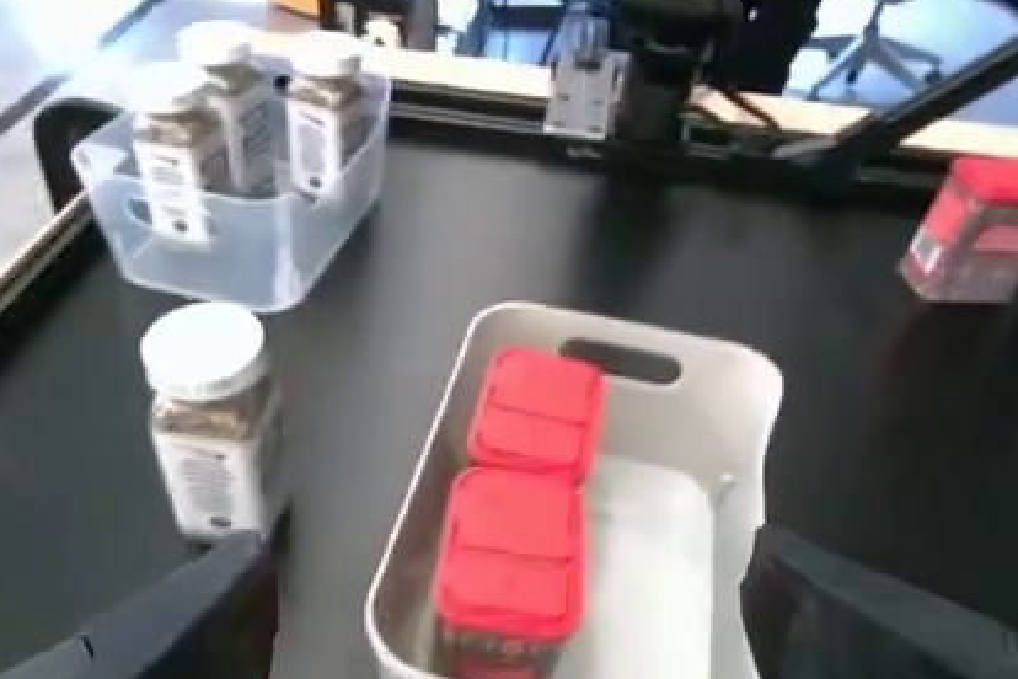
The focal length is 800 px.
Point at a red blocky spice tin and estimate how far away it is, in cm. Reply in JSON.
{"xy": [1004, 202], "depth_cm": 48.7}
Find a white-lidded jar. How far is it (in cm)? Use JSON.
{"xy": [200, 348], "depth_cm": 29.7}
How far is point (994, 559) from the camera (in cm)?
38.4
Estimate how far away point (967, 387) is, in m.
0.475
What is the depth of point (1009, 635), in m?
0.073
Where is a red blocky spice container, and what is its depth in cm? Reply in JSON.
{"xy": [512, 547], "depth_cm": 26.8}
